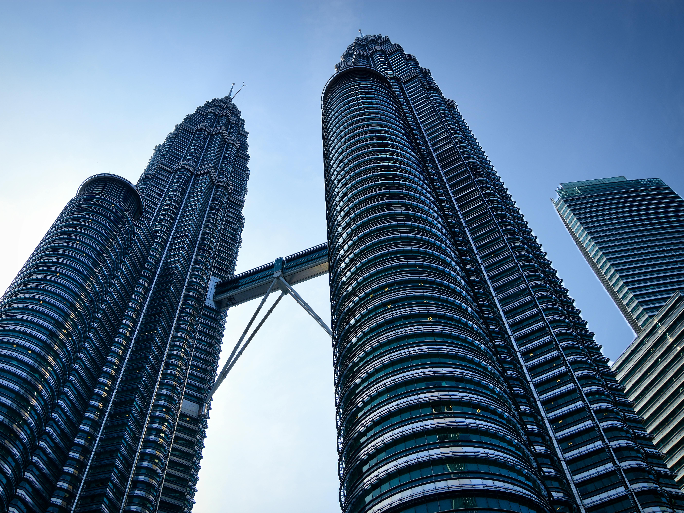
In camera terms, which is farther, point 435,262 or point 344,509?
point 435,262

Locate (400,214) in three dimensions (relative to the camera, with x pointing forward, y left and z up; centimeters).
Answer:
(8012, -799, 568)

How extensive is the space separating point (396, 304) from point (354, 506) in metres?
22.8

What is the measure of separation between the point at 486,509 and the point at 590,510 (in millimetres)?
24099

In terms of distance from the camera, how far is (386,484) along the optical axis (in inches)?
1973

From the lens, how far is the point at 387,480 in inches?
1983

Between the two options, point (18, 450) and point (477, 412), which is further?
point (18, 450)

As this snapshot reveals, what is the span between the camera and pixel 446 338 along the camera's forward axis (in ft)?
205

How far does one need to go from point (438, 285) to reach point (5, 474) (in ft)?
183

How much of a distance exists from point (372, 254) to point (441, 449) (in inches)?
1189

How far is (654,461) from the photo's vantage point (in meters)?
70.5

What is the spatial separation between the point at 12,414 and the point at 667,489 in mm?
77576

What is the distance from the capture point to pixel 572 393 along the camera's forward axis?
7531cm

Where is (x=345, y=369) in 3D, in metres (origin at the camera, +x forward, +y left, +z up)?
(66.14, -0.34, -12.75)

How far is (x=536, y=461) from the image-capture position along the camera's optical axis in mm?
56613

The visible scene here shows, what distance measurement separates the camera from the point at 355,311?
231ft

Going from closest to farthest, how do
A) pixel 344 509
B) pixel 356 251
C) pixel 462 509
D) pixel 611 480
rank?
pixel 462 509 → pixel 344 509 → pixel 611 480 → pixel 356 251

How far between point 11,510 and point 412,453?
165ft

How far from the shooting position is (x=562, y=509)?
2367 inches

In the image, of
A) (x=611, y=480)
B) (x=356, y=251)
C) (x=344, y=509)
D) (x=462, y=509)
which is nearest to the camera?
(x=462, y=509)

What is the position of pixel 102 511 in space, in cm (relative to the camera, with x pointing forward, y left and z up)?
(7865, 3243, -3460)

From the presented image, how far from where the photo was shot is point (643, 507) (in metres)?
60.3

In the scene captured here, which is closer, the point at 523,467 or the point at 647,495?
the point at 523,467
